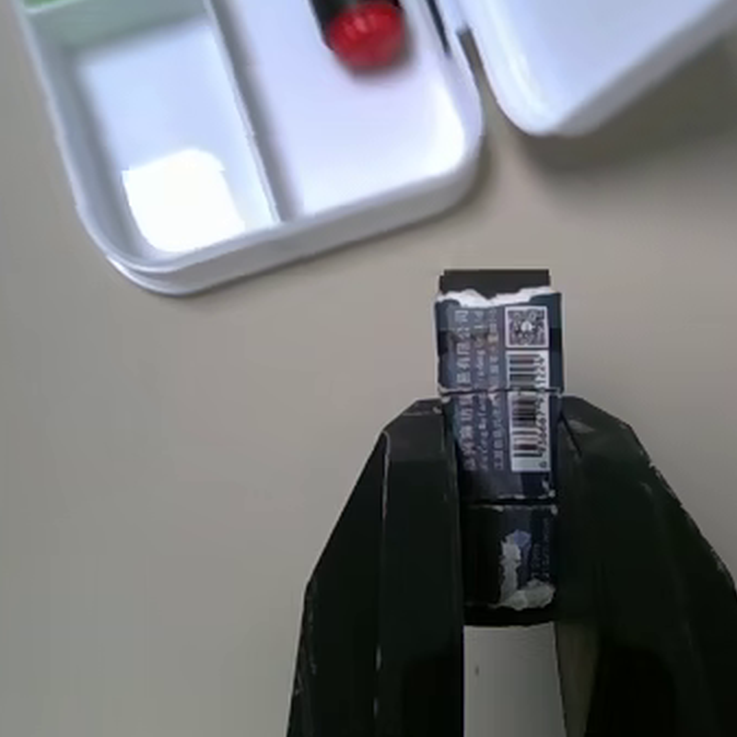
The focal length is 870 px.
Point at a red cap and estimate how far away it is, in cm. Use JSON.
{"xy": [368, 31], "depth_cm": 18.4}
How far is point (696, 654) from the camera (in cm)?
7.8
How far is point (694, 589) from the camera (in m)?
0.085
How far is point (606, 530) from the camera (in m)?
0.091
